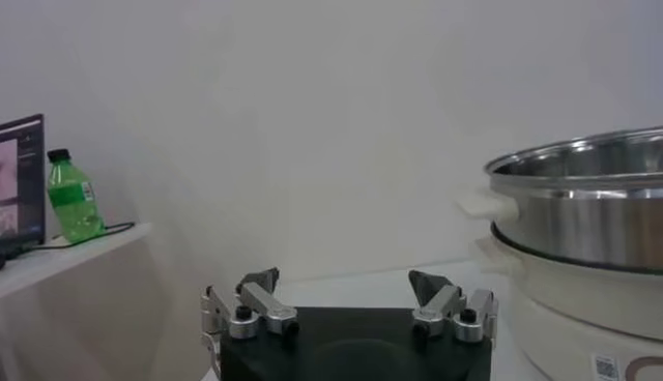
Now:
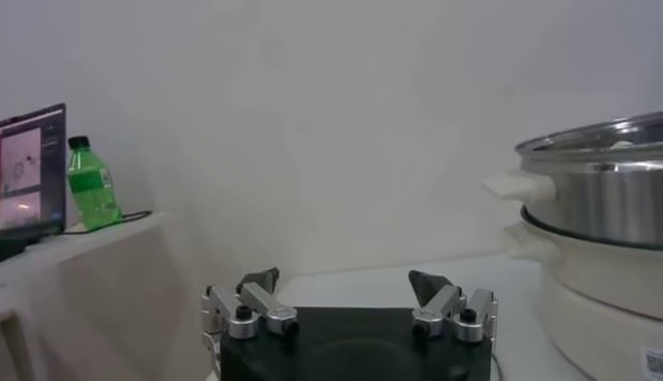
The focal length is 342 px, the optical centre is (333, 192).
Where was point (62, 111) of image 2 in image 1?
[40, 122]
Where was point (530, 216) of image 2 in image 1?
[498, 232]
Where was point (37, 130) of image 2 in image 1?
[14, 142]
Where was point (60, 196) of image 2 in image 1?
[39, 209]
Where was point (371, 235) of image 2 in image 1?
[353, 243]
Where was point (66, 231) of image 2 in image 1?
[46, 245]
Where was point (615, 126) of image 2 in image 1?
[573, 145]
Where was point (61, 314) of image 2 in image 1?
[39, 325]
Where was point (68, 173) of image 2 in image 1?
[48, 186]
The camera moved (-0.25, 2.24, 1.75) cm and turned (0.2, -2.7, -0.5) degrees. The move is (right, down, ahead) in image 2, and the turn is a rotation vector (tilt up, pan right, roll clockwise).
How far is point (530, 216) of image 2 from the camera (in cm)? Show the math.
In image 1: (498, 232)
Lens distortion: small
Corrected for the turn = (498, 232) rotated by (-0.2, 2.7, 0.5) degrees = (518, 236)
Disparity in y = 236 - 216 = 20 px
Pixels from centre = 236 - 192 = 44 px
Depth = (focal length * move down - pixels from centre * move ahead) / disparity = (342 * 2.24 - 44 * 1.75) / 20 = (766.08 - 77) / 20 = 689.08 / 20 = 34.5 cm
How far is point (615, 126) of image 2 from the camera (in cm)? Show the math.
In image 1: (573, 145)
Lens distortion: small
Corrected for the turn = (573, 145) rotated by (-0.2, 2.7, 0.5) degrees = (598, 147)
Disparity in y = 147 - 126 = 21 px
Pixels from centre = 147 - 192 = -45 px
Depth = (focal length * move down - pixels from centre * move ahead) / disparity = (342 * 2.24 - (-45) * 1.75) / 21 = (766.08 - (-78.75)) / 21 = 844.83 / 21 = 40.2 cm
